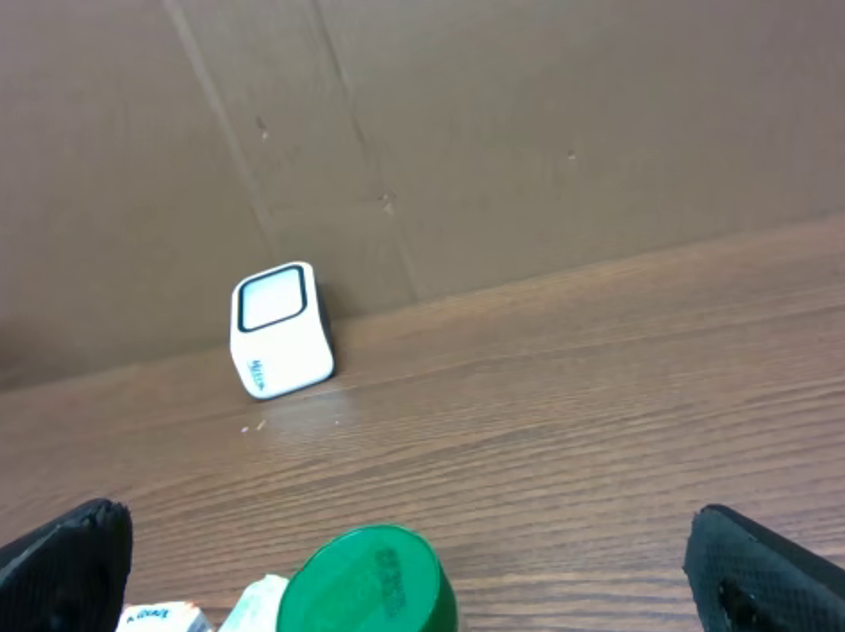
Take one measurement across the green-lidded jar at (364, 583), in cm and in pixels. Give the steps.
Physical size ≈ 6.5 cm
Opposite edges: (290, 583), (449, 583)
Size in pixels = 449 - 290 = 159 px
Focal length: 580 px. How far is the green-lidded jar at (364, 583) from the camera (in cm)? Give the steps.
Depth = focal length × physical size / size in pixels = 580 × 6.5 / 159 = 23.7 cm
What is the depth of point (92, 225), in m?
0.694
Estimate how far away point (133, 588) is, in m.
0.383
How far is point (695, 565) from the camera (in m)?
0.093
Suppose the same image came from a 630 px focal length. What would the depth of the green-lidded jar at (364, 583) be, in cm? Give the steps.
Depth = focal length × physical size / size in pixels = 630 × 6.5 / 159 = 25.8 cm
